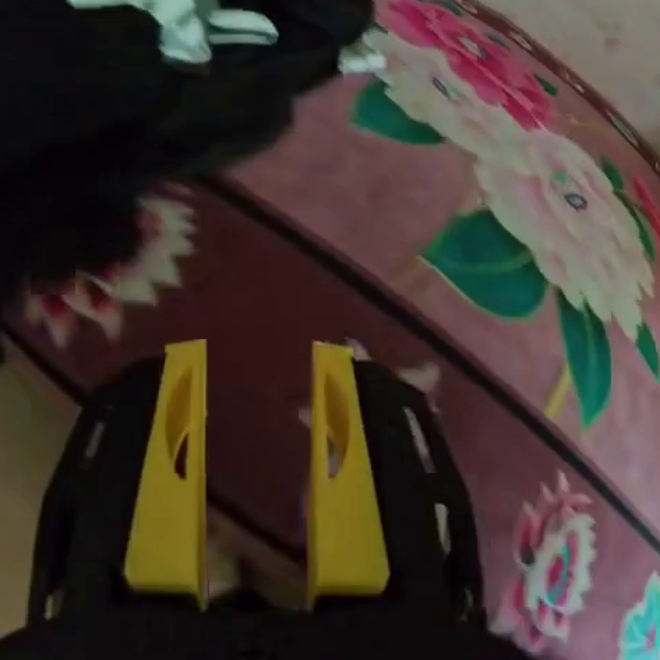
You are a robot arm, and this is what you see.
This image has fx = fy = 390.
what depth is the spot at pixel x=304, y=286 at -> Somewhere near 39.4 centimetres.
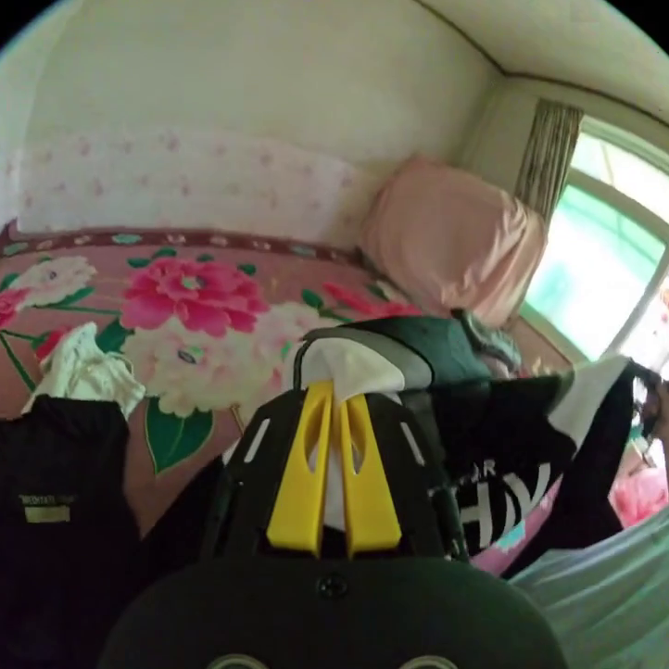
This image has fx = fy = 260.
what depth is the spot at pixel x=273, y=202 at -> Somewhere near 182.9 centimetres.
